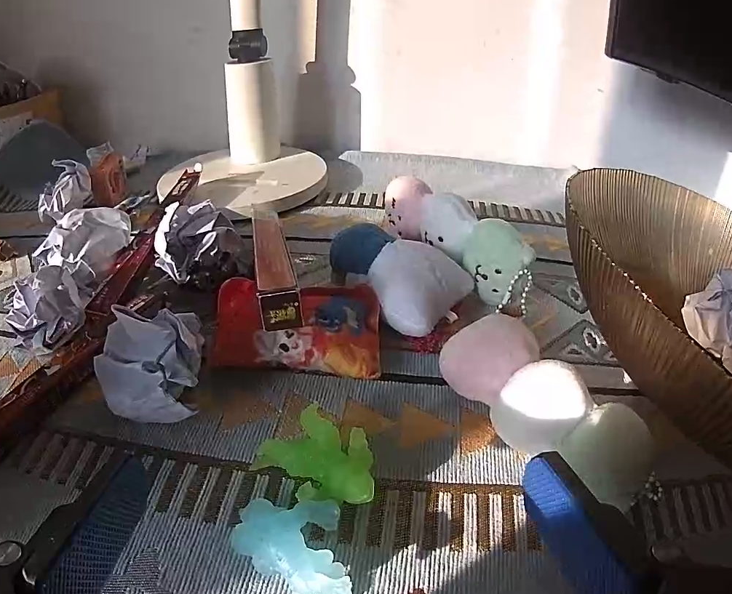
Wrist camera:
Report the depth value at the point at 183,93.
approximately 44.3 cm
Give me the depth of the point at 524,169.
approximately 45.5 cm
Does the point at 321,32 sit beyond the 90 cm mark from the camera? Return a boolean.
false
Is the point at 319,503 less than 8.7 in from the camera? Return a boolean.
true
